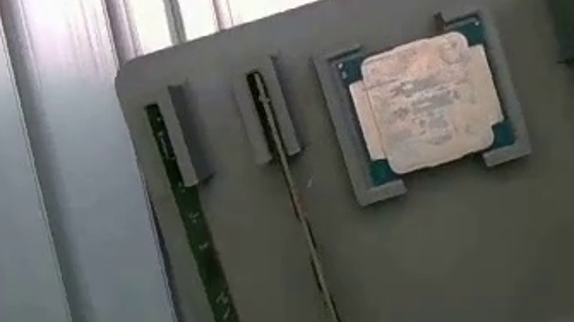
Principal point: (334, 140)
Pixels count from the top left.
What are the coordinates, in mm, of the square silver processor chip in a camera-centered frame with axes x right, y down, z forward?
=> (32, -15, 235)
